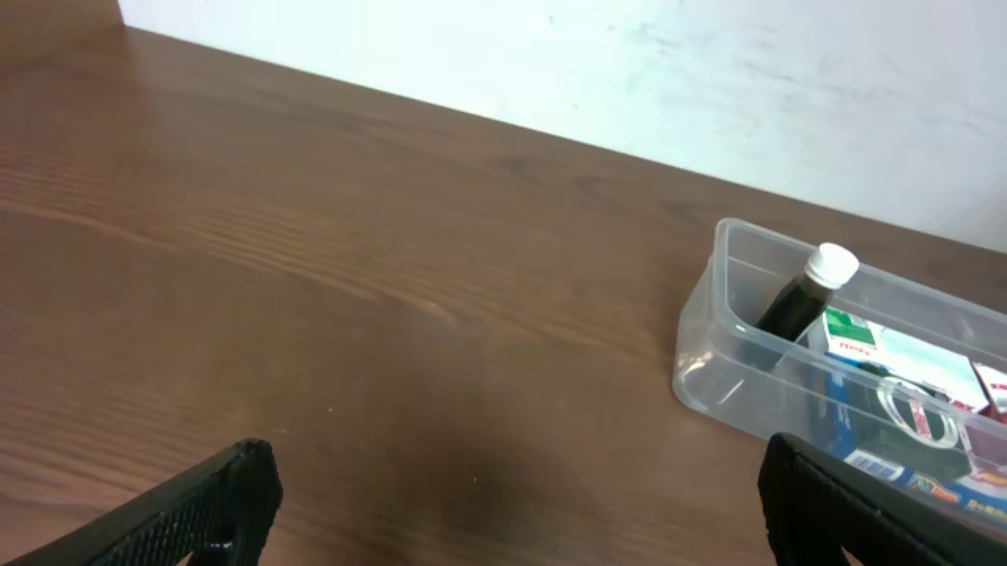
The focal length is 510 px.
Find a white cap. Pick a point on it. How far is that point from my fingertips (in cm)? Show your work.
Where the fingertips would meet: at (501, 464), depth ≈ 9.5 cm
White cap: at (834, 264), depth ≈ 35.9 cm
Ahead = object depth - fingertip depth = 35.9 - 9.5 = 26.4 cm
Right of the fingertips ≈ 23.4 cm
Down from the fingertips ≈ -4.7 cm
Distance = sqrt(ahead^2 + right^2 + down^2) = sqrt(26.4^2 + 23.4^2 + (-4.7)^2) = 35.6 cm
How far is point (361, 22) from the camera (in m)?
0.608
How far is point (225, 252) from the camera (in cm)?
40.7
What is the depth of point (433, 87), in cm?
64.7
